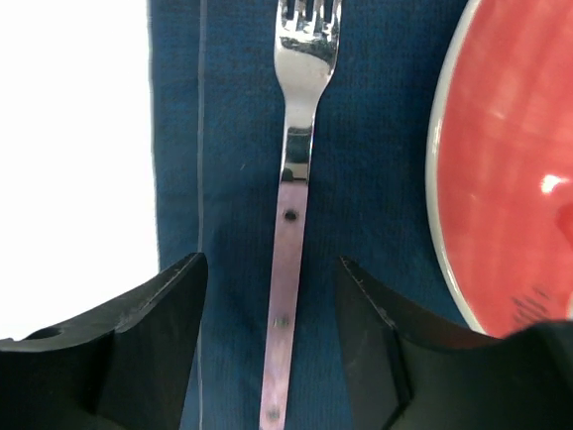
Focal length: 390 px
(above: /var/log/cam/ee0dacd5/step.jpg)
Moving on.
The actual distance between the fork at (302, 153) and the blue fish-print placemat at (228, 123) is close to 32 mm.
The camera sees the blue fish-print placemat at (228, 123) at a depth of 153 mm.
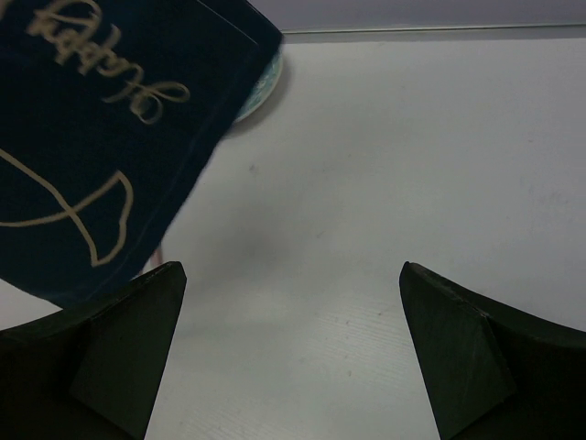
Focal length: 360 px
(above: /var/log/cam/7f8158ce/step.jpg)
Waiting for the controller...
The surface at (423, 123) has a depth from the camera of 465 mm.
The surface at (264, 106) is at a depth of 576 mm.
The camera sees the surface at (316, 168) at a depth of 489 mm.
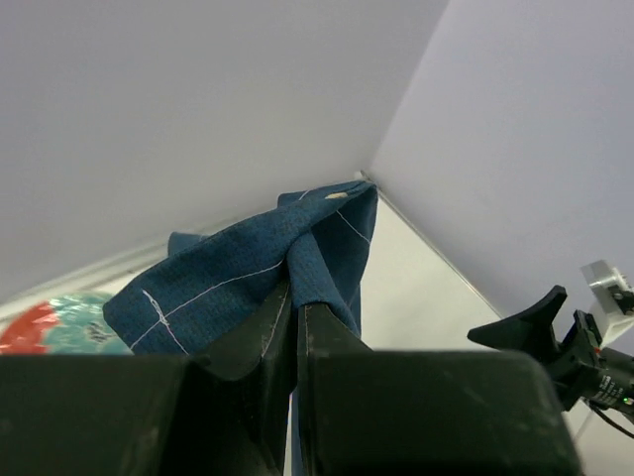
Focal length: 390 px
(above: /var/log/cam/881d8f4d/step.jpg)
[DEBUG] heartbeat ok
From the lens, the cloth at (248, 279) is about 132 mm away.
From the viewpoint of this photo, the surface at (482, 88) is 737 mm away.
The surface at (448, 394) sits 32 mm from the camera.
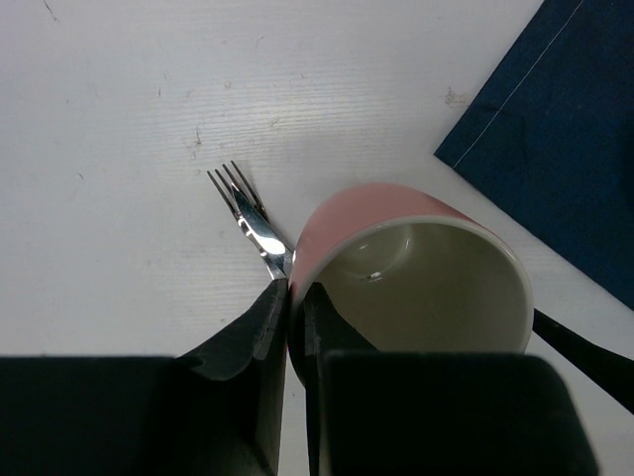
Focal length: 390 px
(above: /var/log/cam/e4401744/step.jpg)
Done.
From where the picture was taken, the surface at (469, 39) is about 271 mm away.
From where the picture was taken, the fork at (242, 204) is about 297 mm away.
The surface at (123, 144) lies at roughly 288 mm from the camera.
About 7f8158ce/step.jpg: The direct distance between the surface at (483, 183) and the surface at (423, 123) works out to 114 mm.
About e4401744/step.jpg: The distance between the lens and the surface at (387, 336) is 186 mm.
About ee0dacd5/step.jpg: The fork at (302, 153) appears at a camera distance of 154 mm.
